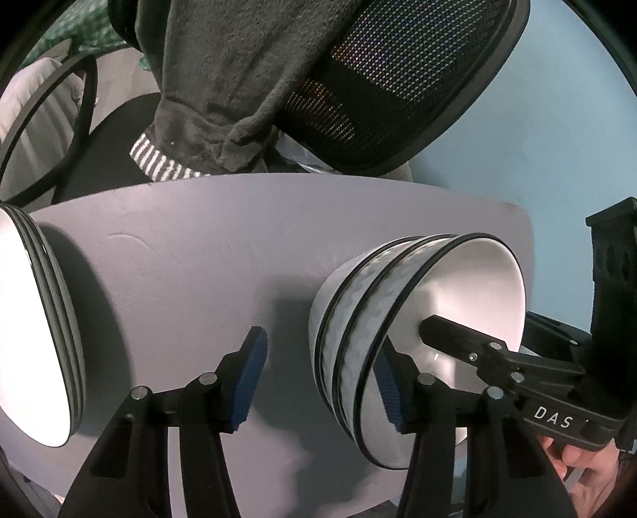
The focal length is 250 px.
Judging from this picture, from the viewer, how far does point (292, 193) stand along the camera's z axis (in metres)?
0.14

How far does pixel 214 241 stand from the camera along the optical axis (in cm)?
13.2

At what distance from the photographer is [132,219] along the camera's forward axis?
0.375 ft

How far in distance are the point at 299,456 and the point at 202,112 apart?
1.312 ft

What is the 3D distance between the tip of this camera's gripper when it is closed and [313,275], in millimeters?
34

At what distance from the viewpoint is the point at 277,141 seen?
0.34 m

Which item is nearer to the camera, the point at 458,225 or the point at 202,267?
the point at 202,267

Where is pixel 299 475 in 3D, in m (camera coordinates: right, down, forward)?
(-0.014, 0.183, 0.157)

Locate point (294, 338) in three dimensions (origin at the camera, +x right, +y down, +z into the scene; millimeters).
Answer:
(-14, 44, 148)

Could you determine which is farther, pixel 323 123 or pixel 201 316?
pixel 323 123

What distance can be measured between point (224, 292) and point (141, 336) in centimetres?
6.4

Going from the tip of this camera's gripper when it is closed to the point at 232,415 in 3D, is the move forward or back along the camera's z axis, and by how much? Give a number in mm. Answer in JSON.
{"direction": "back", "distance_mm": 71}

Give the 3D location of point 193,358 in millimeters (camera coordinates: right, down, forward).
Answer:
(-77, 57, 132)

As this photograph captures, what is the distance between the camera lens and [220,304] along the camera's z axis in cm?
13.7

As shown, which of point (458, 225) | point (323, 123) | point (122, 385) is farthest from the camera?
point (323, 123)

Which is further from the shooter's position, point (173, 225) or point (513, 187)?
point (513, 187)

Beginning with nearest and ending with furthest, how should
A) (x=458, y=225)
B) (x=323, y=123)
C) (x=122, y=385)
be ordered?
(x=122, y=385) → (x=458, y=225) → (x=323, y=123)

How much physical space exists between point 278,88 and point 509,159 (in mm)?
352

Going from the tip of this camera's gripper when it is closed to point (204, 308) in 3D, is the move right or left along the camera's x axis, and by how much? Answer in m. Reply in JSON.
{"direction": "left", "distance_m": 0.066}

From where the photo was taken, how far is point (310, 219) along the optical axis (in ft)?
0.47

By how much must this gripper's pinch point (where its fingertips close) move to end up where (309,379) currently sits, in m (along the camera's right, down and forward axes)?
(-0.004, 0.041, 0.022)

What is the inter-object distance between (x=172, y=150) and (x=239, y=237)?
251 millimetres

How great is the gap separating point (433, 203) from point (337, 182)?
0.257ft

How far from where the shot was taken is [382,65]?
0.14 metres

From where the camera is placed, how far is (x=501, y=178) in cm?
29.4

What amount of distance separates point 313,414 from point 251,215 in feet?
0.47

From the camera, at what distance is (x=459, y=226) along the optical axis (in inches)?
6.92
